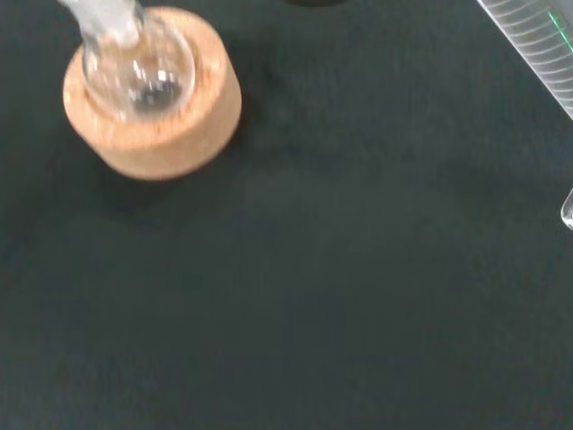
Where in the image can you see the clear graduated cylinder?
(547, 58)

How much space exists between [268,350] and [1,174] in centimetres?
16.7

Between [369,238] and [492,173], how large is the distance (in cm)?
6.1

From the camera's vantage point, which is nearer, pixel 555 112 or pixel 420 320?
pixel 420 320

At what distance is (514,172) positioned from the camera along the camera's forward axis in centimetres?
25.7

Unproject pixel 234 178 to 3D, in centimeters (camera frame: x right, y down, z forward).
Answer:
(-2.5, -1.8, 27.7)

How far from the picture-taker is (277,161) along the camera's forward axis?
277mm

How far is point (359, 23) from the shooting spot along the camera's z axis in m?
0.301

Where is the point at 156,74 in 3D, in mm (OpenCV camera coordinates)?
(-57, -62, 254)

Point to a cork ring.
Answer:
(160, 124)

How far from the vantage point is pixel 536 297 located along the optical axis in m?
0.235

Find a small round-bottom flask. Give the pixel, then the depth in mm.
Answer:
(138,76), 251 mm

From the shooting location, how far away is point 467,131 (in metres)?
0.268

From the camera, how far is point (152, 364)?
0.247 metres

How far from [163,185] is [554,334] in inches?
7.22

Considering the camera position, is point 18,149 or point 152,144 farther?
point 18,149

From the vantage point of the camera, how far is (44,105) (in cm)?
31.1

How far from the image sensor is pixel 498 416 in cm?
22.0

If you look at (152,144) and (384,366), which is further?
(152,144)

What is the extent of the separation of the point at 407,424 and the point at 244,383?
0.066 meters
